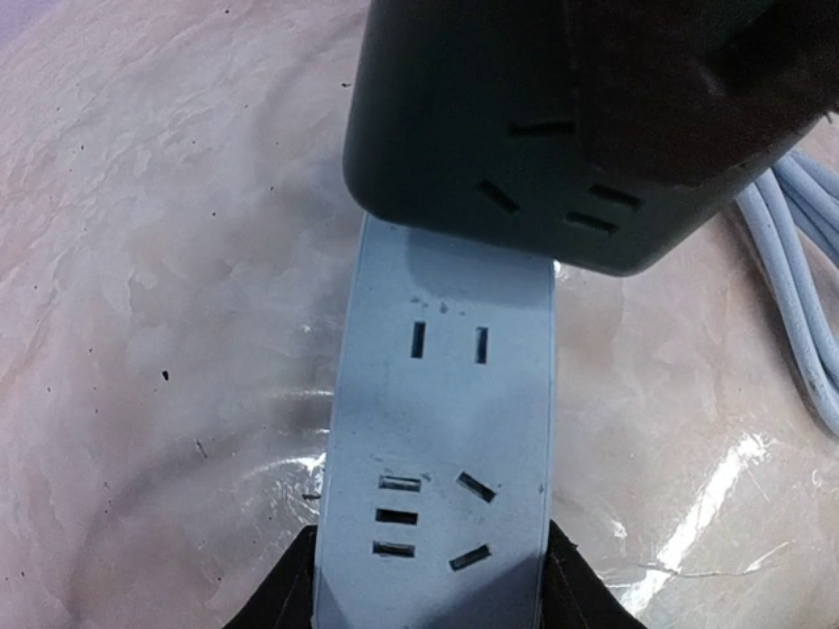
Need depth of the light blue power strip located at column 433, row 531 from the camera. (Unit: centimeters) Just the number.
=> 7.9
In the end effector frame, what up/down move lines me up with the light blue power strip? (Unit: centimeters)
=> 1.7 up
